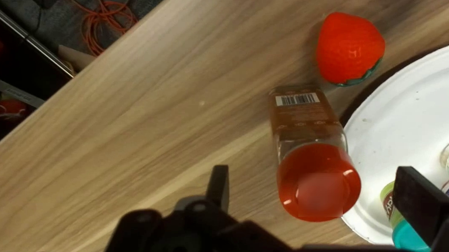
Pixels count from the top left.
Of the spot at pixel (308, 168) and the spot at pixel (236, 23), the spot at pixel (236, 23) is lower.
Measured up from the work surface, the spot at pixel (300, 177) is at 10.8 cm.
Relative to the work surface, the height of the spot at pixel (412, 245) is 5.3 cm.
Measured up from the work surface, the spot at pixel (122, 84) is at 0.0 cm.
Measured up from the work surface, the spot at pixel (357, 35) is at 3.7 cm.
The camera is 23.4 cm above the work surface.
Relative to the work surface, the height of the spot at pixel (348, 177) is 10.8 cm.
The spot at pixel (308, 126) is 7.8 cm above the work surface.
